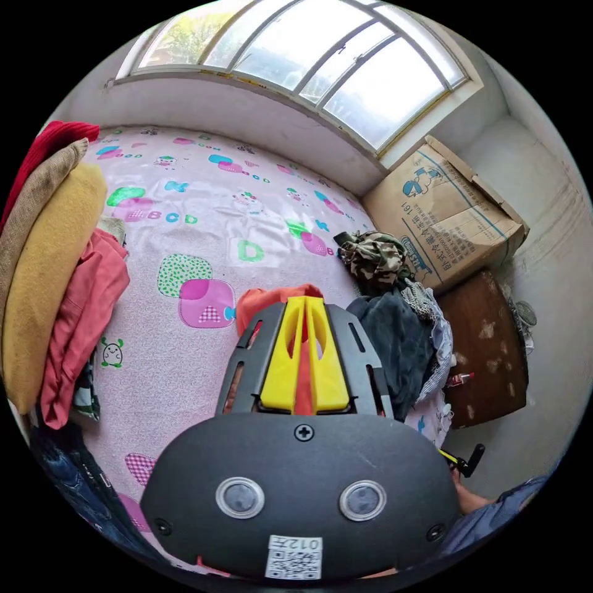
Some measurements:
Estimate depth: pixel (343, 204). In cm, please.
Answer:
~128.5 centimetres.
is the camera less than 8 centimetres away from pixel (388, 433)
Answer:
Yep.
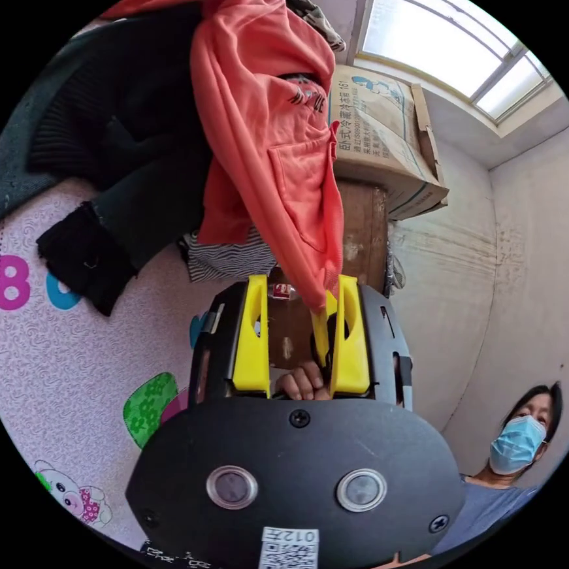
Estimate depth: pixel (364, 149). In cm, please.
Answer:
~76.2 centimetres.
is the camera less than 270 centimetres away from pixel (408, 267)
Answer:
Yep.
